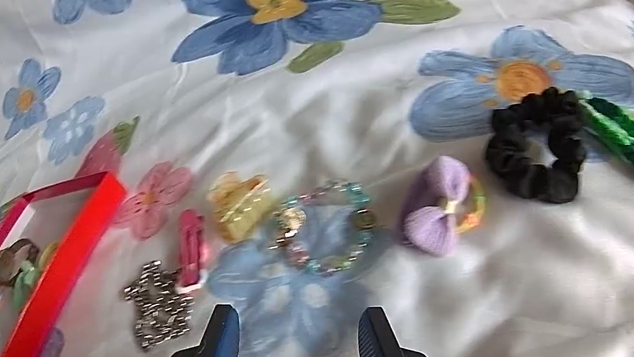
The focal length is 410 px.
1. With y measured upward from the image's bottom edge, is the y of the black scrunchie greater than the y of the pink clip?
yes
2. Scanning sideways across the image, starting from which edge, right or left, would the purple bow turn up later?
left
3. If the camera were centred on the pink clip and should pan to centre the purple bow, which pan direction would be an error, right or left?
left
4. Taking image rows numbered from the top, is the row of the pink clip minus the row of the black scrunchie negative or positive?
positive
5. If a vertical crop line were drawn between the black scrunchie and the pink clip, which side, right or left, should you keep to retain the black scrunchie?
right
